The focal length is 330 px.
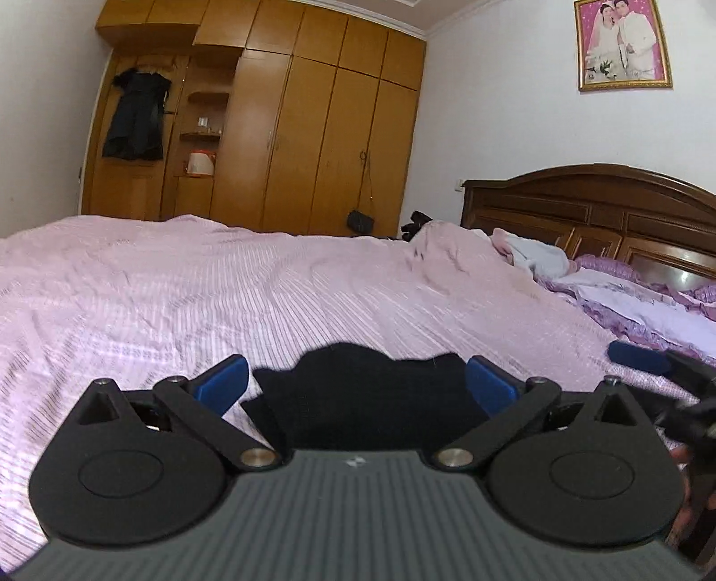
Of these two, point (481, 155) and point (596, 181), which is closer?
point (596, 181)

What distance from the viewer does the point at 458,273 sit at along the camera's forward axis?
48.10 inches

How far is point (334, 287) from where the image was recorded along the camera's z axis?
2.744 ft

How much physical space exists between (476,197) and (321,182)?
1.39m

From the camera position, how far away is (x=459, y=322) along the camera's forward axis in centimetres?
73.3

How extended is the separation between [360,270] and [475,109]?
2.21 metres

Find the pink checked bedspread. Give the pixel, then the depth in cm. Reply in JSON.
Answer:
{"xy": [179, 304], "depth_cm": 56.2}

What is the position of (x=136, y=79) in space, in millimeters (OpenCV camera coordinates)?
(-2315, -2359, 2626)

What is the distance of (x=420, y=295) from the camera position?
89.5 cm

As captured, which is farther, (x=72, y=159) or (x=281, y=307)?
(x=72, y=159)

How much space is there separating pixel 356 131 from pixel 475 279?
2319mm

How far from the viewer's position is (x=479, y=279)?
3.798ft

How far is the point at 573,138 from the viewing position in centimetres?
162.9

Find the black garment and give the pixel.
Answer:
(372, 398)

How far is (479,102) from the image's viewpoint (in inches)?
91.89

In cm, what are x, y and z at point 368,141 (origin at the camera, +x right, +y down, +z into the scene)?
(20.7, -144.8, 299.0)

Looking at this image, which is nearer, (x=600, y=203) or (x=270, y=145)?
(x=600, y=203)

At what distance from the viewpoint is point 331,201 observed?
118.24 inches

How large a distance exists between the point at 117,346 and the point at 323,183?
2.76 meters
